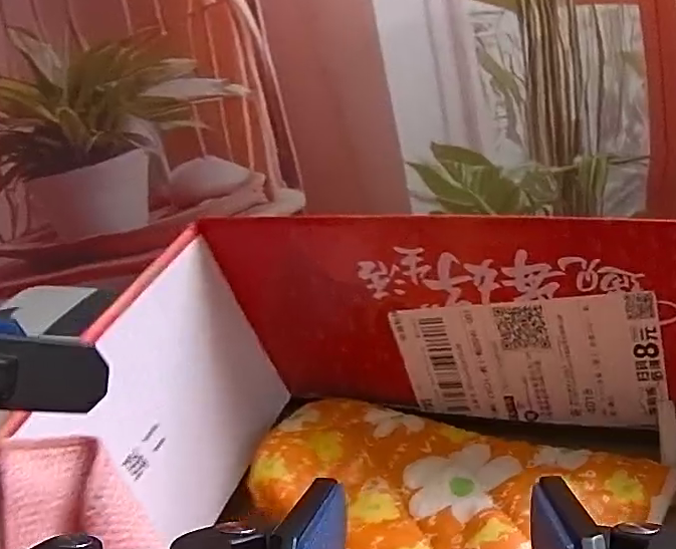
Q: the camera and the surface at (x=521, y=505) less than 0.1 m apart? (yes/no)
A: No.
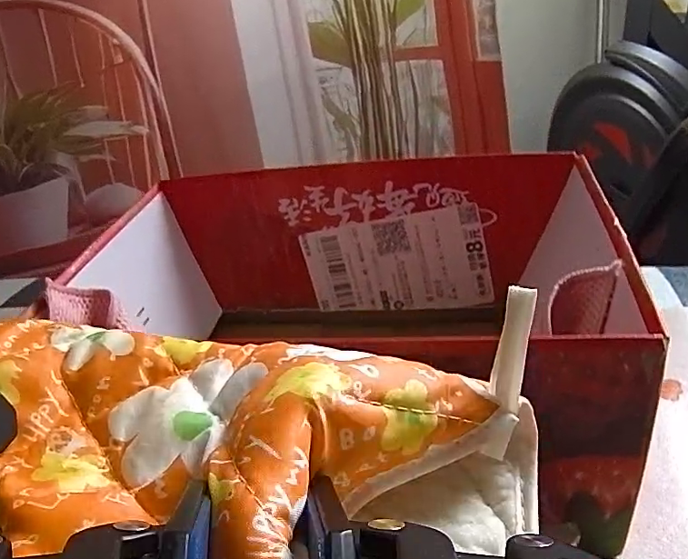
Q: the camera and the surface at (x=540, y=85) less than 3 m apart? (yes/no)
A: Yes.
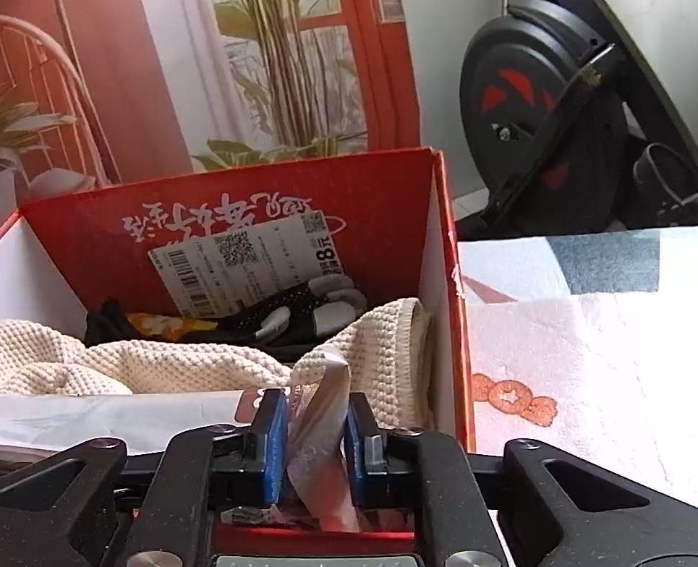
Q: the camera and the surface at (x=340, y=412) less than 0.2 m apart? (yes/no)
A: Yes.
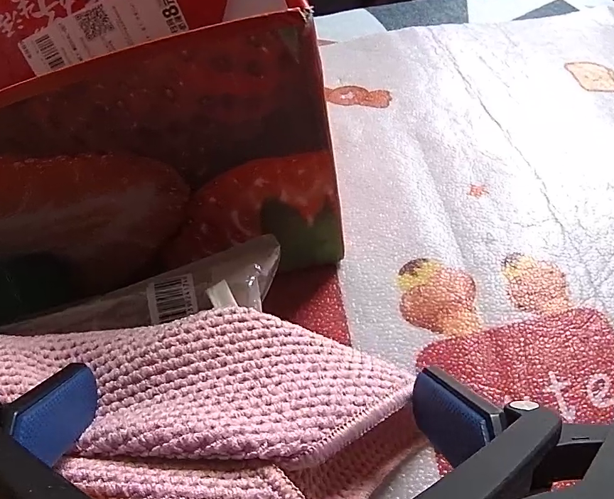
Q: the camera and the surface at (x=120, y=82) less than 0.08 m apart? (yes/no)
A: No.
